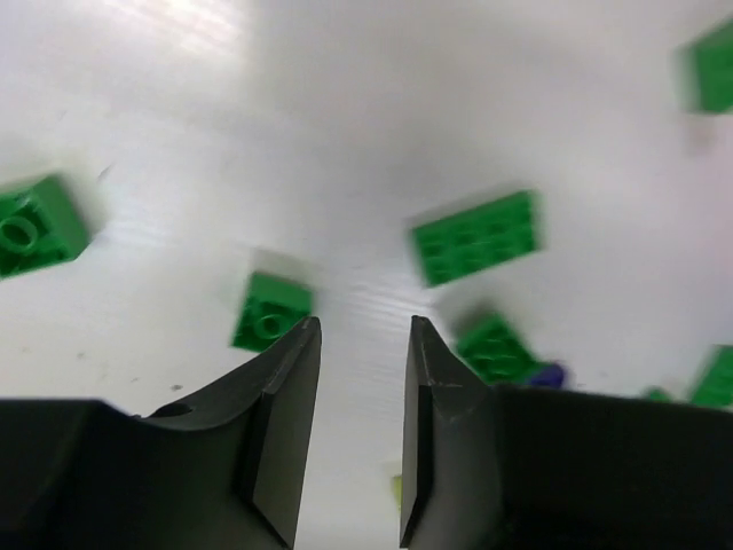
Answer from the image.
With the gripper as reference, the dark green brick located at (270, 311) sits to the left.
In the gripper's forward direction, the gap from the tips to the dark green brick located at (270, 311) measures 4 cm.
